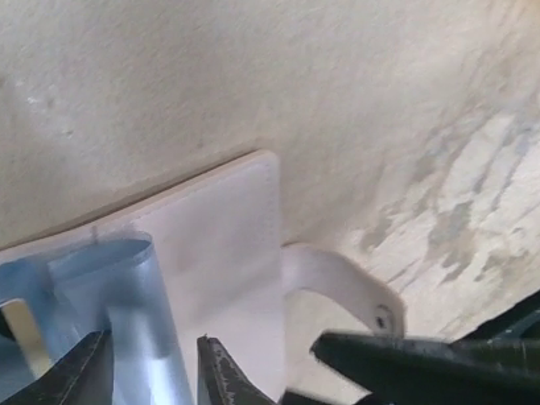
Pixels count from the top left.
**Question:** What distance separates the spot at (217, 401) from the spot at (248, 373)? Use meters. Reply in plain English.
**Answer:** The segment joining the spot at (217, 401) and the spot at (248, 373) has a length of 0.13 meters.

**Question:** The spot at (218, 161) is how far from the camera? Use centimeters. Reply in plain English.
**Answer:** Relative to the camera, the spot at (218, 161) sits at a depth of 16 centimeters.

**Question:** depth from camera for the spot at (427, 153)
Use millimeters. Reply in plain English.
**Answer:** Seen from the camera, the spot at (427, 153) lies at a depth of 218 millimeters.

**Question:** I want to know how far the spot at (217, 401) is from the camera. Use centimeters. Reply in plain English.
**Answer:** The spot at (217, 401) has a depth from the camera of 9 centimeters.

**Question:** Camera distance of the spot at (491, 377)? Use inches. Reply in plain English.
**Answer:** The camera sees the spot at (491, 377) at a depth of 5 inches.

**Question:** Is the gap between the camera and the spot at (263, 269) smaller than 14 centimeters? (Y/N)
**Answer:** N

